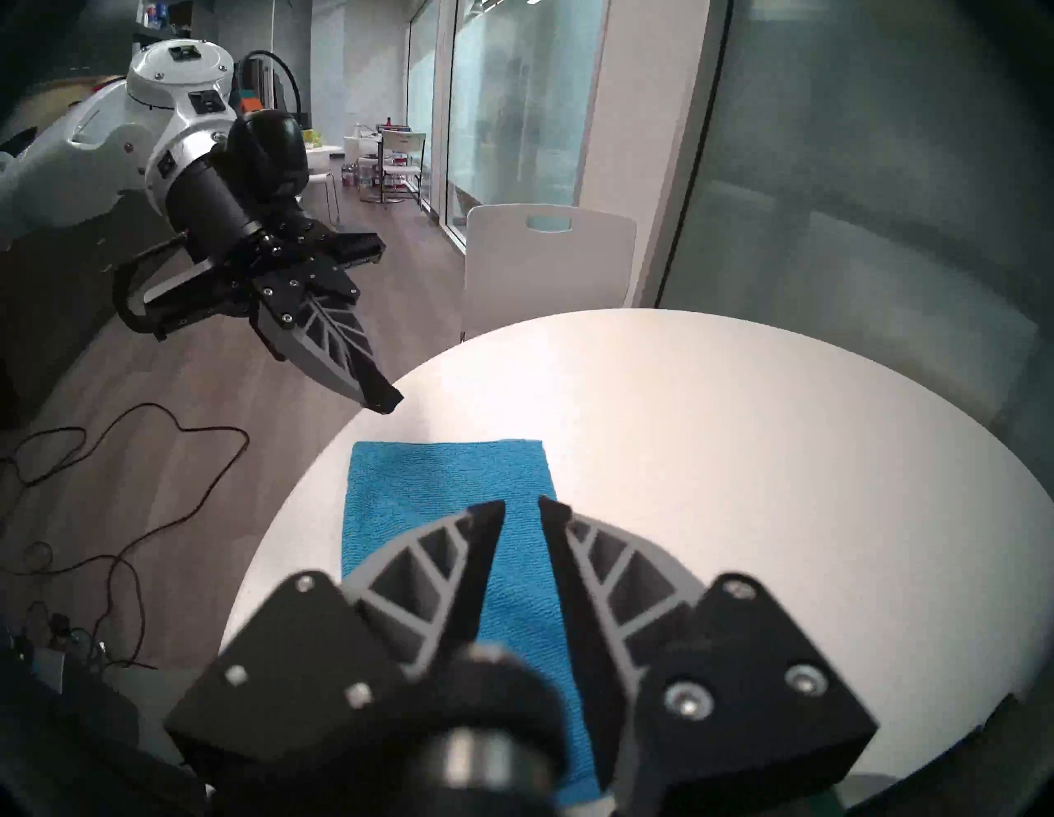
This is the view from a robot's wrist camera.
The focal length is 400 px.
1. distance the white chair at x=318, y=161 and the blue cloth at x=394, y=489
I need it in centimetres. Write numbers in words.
Three hundred seventy-five centimetres.
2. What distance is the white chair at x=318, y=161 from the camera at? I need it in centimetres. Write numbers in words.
Three hundred one centimetres.
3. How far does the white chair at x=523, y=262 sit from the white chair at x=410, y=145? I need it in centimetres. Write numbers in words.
Four hundred twenty centimetres.
